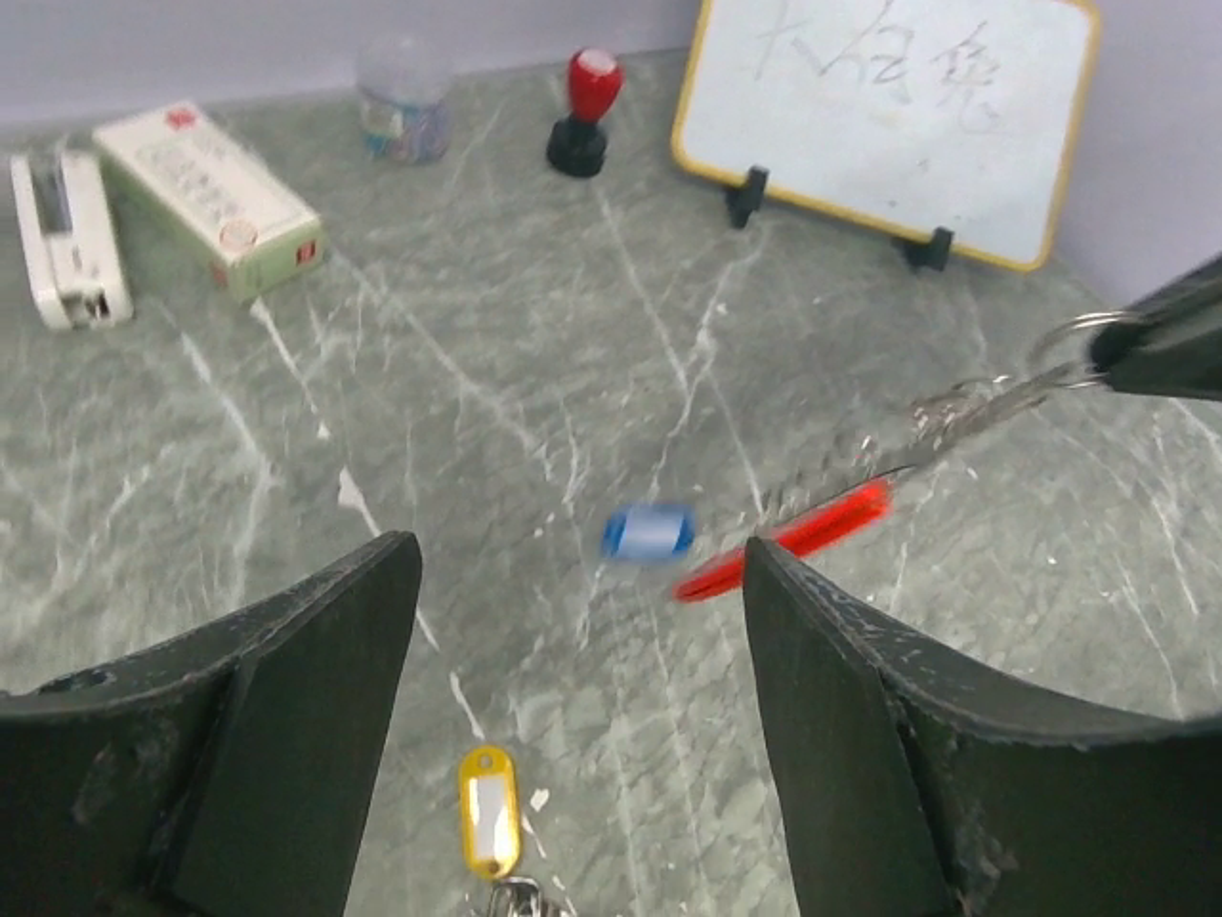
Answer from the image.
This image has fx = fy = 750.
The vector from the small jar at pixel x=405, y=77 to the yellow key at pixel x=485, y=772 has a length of 39.9 cm.
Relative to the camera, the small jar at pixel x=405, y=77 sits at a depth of 45.5 cm.
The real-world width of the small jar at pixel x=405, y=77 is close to 5.2 cm.
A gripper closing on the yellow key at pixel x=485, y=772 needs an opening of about 2.2 cm.
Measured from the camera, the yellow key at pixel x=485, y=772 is 30.2 cm away.
